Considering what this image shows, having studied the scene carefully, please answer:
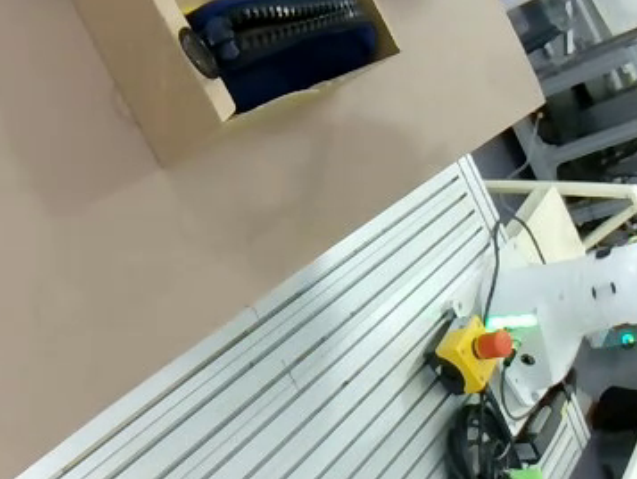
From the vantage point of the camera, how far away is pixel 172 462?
58.2 cm

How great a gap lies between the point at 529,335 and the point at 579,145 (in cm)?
174.2

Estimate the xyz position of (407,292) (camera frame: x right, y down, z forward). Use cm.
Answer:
(11.9, 6.9, 85.8)

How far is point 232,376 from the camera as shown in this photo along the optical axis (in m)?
0.653

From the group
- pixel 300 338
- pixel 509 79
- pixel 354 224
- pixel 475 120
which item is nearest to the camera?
pixel 354 224

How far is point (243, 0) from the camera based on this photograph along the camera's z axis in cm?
44.9

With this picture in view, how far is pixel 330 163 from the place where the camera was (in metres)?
0.616

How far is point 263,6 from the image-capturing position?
45.6cm

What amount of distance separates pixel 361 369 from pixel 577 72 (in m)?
2.008

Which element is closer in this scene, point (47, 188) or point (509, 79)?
point (47, 188)

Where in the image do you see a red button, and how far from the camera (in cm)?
(479, 351), 81.4 cm

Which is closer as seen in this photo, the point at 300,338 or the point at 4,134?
the point at 4,134

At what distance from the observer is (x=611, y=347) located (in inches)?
106.08

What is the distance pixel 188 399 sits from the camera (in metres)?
0.612

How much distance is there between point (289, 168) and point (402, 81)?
22.5 centimetres

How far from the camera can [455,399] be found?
2.858 feet

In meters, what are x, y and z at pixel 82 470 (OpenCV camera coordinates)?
(-0.211, 0.201, 0.524)

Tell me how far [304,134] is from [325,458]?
14.08 inches
